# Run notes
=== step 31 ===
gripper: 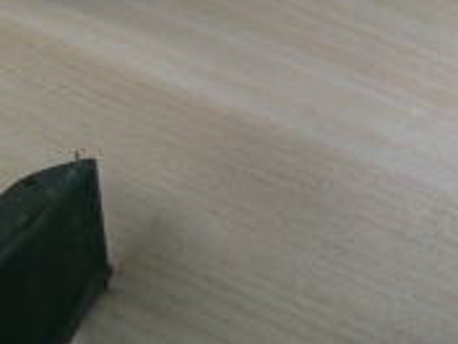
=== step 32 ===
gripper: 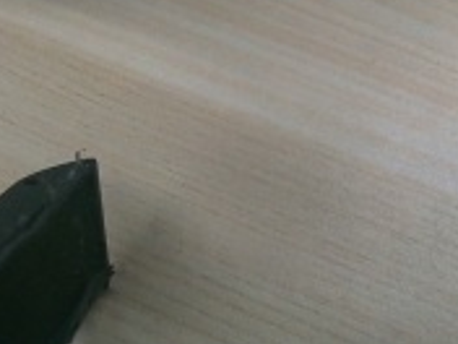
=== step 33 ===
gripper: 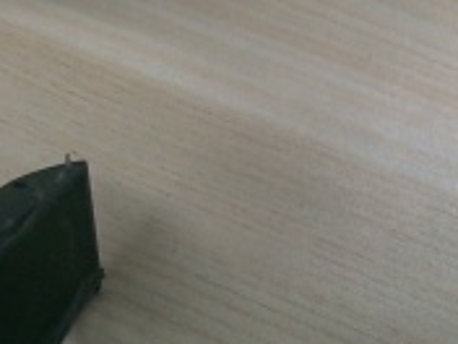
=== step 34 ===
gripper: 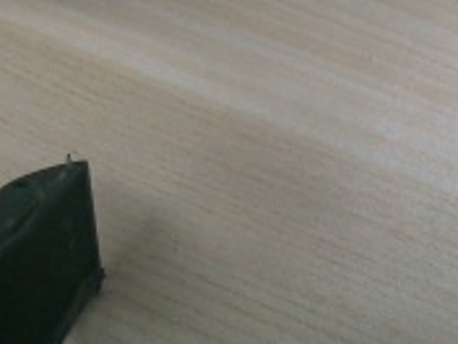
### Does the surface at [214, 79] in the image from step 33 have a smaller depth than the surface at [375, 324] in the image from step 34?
no

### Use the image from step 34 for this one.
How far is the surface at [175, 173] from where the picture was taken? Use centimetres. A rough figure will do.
approx. 11cm

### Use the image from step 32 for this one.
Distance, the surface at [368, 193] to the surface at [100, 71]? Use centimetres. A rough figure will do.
approx. 6cm

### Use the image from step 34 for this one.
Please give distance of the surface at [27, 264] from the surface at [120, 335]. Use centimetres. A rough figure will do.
approx. 3cm

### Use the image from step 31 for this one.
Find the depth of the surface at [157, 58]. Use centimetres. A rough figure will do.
approx. 12cm

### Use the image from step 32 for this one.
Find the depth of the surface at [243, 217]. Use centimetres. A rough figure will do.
approx. 11cm

